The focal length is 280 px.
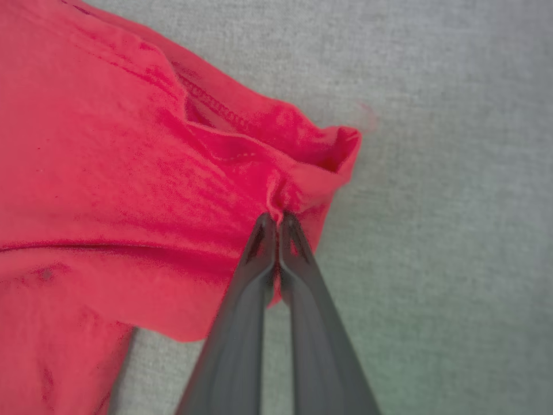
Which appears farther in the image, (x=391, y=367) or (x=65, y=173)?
(x=65, y=173)

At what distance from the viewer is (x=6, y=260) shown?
0.117 meters

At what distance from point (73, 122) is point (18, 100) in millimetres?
34

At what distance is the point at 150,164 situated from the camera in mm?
118

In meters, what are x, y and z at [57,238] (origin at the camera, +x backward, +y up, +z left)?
(-0.115, -0.013, 0.091)

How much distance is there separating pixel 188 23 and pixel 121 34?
0.096 ft

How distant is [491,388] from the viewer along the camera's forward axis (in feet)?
0.313

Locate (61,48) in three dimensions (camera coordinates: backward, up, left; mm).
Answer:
(-128, 75, 101)

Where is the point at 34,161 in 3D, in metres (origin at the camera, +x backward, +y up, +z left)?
(-0.124, 0.021, 0.110)

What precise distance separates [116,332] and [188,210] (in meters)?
0.056

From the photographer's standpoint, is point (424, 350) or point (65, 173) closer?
point (424, 350)

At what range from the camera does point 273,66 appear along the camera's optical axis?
11.6 centimetres

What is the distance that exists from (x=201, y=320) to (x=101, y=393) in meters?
0.051

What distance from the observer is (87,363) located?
0.359ft

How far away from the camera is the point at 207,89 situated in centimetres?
11.7

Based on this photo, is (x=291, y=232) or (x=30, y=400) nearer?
(x=291, y=232)

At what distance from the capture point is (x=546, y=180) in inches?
3.92

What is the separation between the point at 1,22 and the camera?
0.435 ft

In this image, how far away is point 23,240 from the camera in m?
0.117

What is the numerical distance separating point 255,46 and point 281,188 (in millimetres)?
65
